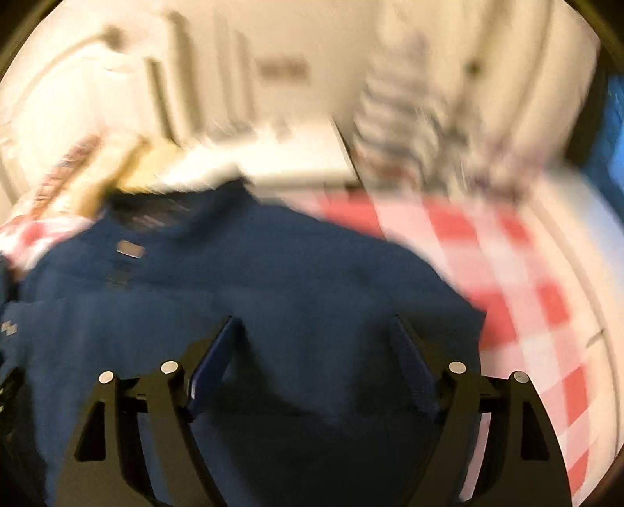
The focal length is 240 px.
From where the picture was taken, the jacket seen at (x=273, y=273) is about 6.1 inches away.
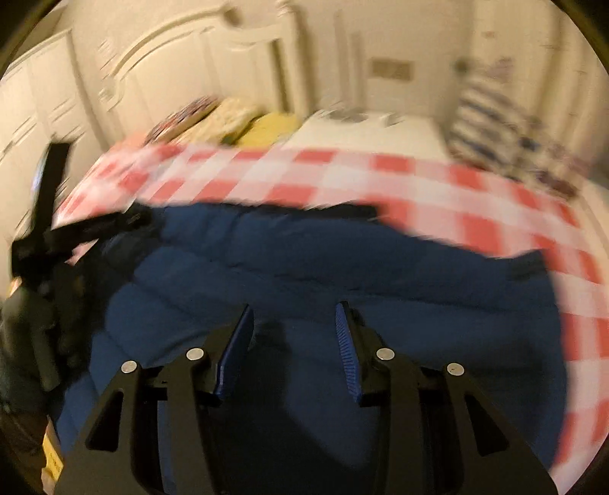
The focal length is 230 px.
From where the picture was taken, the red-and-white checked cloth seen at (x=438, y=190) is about 10.2 inches away.
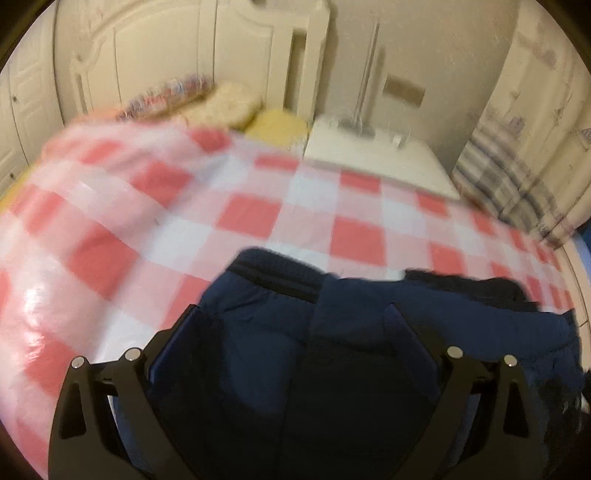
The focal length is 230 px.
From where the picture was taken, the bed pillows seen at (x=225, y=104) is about 25.7 inches away.
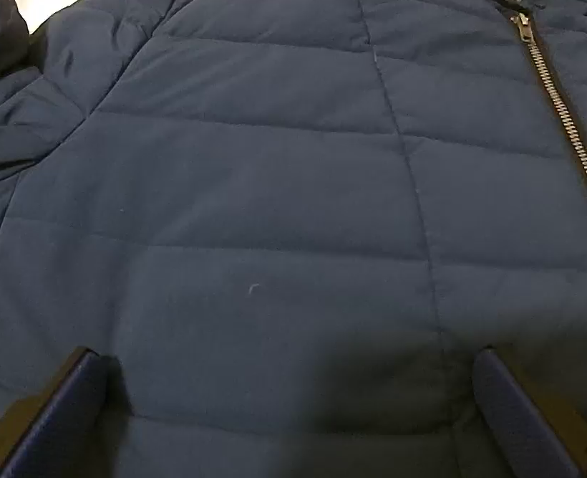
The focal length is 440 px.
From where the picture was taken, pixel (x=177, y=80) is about 6.6 inches away.
